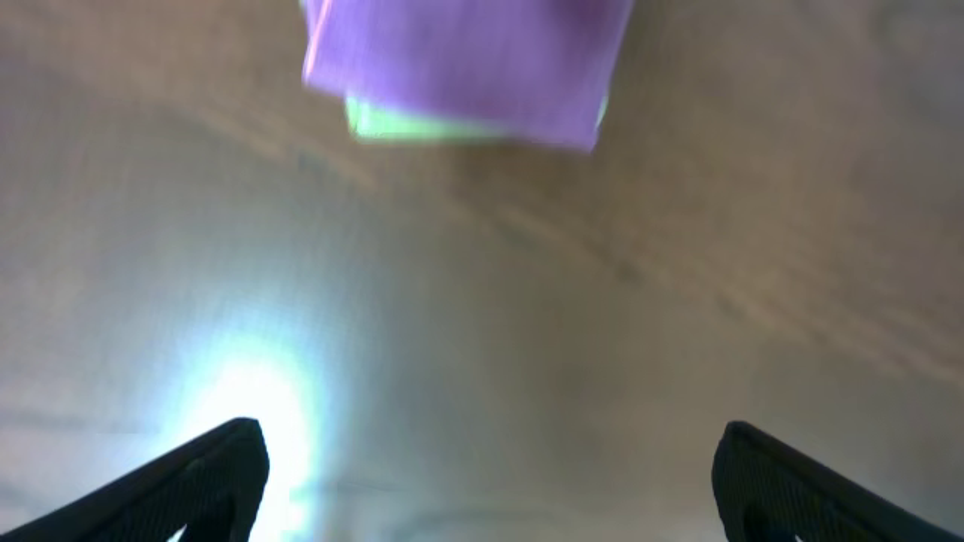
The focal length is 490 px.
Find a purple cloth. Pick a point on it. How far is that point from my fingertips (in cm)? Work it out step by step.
Where the fingertips would meet: at (481, 444), depth ≈ 9.5 cm
Purple cloth: at (500, 62), depth ≈ 25.8 cm
Forward = object depth - fingertip depth = 25.8 - 9.5 = 16.3 cm
Right of the fingertips ≈ 0.9 cm
Down from the fingertips ≈ -14.4 cm
Total distance = √(forward² + right² + down²) = √(16.3² + 0.9² + (-14.4)²) = 21.8 cm
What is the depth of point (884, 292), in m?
0.39
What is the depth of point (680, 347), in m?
0.36
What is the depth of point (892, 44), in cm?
37.0
